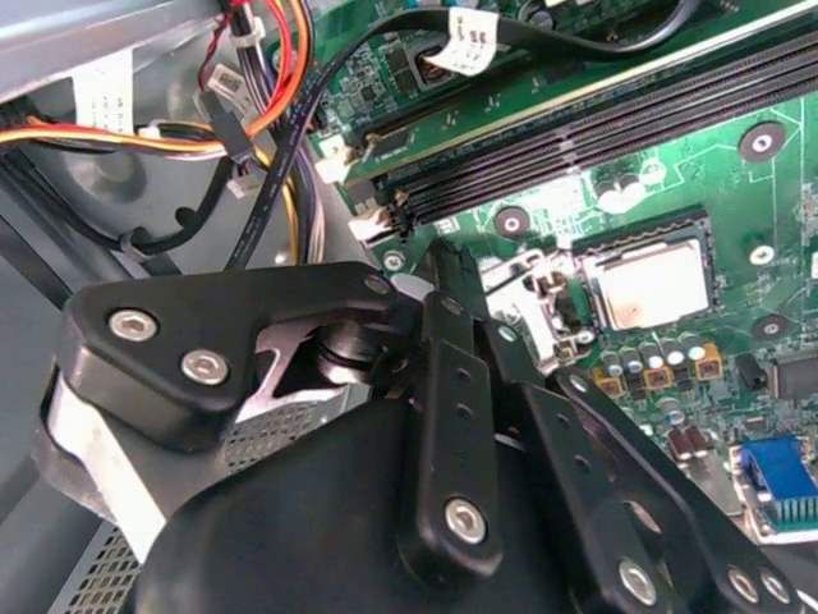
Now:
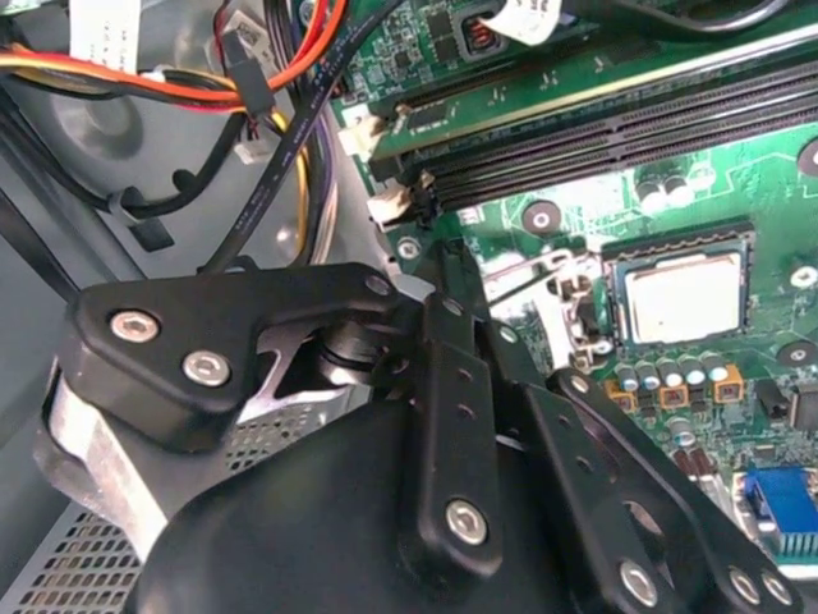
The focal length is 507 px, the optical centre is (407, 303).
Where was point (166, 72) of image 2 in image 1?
[160, 125]
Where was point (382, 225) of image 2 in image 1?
[366, 242]
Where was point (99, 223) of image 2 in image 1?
[113, 262]
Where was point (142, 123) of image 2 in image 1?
[144, 169]
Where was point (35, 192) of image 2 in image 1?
[54, 239]
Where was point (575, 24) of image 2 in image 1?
[512, 51]
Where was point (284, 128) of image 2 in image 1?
[268, 164]
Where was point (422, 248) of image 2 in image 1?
[406, 259]
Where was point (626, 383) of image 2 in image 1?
[611, 368]
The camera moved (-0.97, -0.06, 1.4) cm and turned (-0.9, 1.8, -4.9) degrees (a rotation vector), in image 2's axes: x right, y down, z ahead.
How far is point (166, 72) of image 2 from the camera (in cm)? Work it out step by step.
Same point in image 1: (160, 125)
Lens distortion: small
Corrected for the turn = (160, 125) rotated by (0.9, -1.8, 4.9) degrees = (155, 92)
Disparity in y = 92 - 72 = 20 px
Pixels from centre = 92 - 303 = -211 px
Depth = (focal length · move down - pixels from centre · move ahead) / disparity = (507 · (-0.06) - (-211) · 1.4) / 20 = (-30.42 - (-295.4)) / 20 = 264.98 / 20 = 13.2 cm
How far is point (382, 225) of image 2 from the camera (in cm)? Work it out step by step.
Same point in image 1: (366, 242)
Lens distortion: small
Corrected for the turn = (366, 242) rotated by (0.9, -1.8, 4.9) degrees = (356, 230)
Disparity in x = 356 - 382 = -26 px
Pixels from centre = 356 - 407 = -51 px
Depth = (focal length · move right - pixels from centre · move ahead) / disparity = (507 · (-0.97) - (-51) · 1.4) / (-26) = (-491.79 - (-71.4)) / (-26) = -420.39 / (-26) = 16.2 cm
